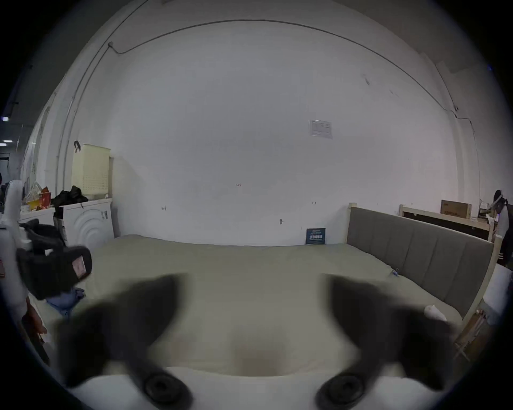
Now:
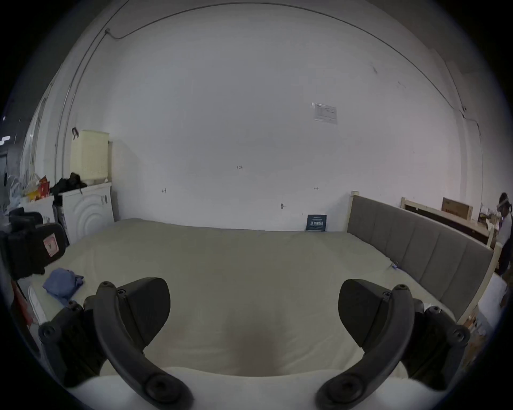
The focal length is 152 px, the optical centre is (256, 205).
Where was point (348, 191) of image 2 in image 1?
[346, 203]
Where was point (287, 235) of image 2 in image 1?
[286, 249]
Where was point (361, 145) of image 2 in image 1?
[356, 156]
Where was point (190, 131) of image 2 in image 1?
[189, 150]
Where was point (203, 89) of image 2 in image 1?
[201, 108]
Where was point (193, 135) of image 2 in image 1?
[192, 153]
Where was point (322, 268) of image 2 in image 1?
[322, 280]
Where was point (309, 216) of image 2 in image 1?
[308, 230]
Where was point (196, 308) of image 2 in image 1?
[198, 323]
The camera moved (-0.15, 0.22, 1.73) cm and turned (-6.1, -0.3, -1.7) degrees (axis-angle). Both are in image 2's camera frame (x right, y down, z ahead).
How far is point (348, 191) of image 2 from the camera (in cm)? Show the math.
In image 1: (346, 203)
Lens distortion: too large to triangulate
Depth ~ 115.7 cm
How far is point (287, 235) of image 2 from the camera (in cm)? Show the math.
In image 1: (286, 249)
Lens distortion: small
Without the rotation = (286, 249) rotated by (6.1, 0.3, 1.7) degrees = (285, 233)
Parallax in x = 285 - 287 = -2 px, too small to triangulate
Depth ~ 106.0 cm
